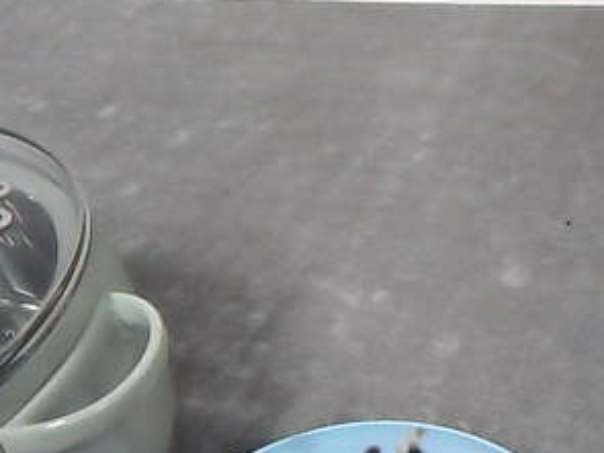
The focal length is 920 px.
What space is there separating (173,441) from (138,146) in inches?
11.32

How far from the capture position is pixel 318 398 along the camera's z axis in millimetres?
459

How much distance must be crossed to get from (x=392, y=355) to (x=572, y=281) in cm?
10.9

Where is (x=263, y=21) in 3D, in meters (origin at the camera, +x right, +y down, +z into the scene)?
(-0.033, -0.177, 0.826)

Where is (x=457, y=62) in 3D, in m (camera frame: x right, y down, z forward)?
(0.119, -0.126, 0.710)

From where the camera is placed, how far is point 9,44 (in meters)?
0.868

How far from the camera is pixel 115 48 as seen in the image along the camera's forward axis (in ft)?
2.706

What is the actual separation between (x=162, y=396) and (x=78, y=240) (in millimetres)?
78

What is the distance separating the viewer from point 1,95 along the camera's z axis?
78.8cm

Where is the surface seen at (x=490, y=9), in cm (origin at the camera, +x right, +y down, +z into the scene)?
(15.7, -18.1, 77.5)

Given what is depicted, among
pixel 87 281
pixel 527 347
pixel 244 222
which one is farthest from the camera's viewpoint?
pixel 244 222

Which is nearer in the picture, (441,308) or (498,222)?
(441,308)

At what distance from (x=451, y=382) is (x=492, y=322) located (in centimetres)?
4.7

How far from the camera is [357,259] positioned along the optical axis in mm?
541

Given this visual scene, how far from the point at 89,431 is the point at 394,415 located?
175 mm

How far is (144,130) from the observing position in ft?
2.304

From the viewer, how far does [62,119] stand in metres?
0.735

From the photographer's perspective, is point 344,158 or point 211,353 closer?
point 211,353

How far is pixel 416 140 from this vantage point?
63.1 cm

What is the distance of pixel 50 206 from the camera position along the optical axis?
15.94 inches

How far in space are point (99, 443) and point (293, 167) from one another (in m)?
0.320

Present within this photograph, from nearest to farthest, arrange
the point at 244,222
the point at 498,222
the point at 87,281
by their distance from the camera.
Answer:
the point at 87,281
the point at 498,222
the point at 244,222

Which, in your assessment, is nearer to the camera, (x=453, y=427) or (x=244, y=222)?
(x=453, y=427)
